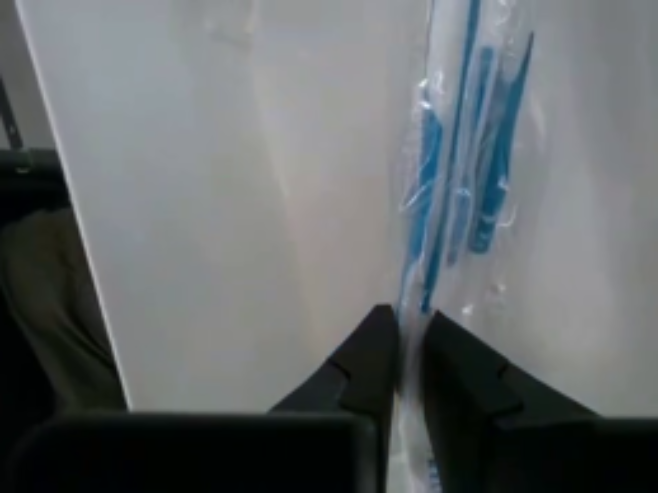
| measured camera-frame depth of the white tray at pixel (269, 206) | 0.168 meters |
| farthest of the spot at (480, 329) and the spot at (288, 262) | the spot at (288, 262) |
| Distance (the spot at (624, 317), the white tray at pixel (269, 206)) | 0.124 meters |
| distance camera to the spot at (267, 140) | 0.169 meters |
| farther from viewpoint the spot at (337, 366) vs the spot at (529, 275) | the spot at (529, 275) |
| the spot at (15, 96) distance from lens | 1.479 meters |
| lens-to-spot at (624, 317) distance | 0.126 meters |
